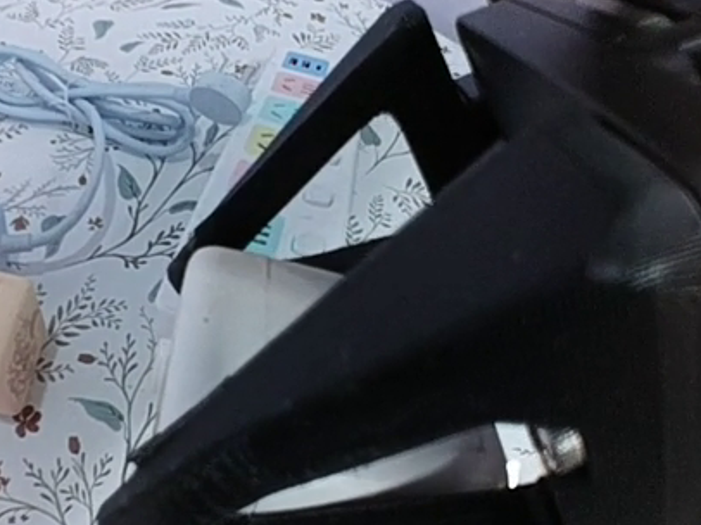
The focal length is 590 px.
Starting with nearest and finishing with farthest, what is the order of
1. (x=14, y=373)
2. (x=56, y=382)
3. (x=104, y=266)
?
(x=14, y=373)
(x=56, y=382)
(x=104, y=266)

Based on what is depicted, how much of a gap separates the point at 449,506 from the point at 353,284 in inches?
1.61

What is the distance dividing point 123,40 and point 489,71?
458 mm

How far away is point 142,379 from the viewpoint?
300 millimetres

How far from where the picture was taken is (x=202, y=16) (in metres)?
0.503

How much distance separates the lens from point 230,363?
8.7cm

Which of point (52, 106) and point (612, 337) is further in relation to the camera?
point (52, 106)

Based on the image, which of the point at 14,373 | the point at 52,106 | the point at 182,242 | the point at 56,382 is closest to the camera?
the point at 14,373

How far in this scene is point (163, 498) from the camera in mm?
65

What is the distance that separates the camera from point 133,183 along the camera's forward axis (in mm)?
372

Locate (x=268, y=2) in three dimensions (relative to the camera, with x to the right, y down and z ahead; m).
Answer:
(-0.081, -0.260, 0.546)

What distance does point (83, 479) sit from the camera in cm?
25.9

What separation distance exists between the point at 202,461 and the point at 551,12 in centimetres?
7.2

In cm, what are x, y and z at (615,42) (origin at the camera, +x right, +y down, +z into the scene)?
(2.9, -2.4, 5.7)

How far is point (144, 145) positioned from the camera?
0.384 meters

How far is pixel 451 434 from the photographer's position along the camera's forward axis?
1.87 inches

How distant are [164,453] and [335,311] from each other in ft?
0.099

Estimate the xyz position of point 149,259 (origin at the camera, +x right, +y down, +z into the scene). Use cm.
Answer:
(-12.2, -0.3, 34.3)

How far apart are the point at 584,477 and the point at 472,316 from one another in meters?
0.022

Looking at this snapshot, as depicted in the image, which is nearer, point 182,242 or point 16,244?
point 16,244

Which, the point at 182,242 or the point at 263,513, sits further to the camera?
the point at 182,242

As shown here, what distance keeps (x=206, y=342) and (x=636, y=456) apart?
66mm

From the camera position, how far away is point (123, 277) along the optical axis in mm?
331
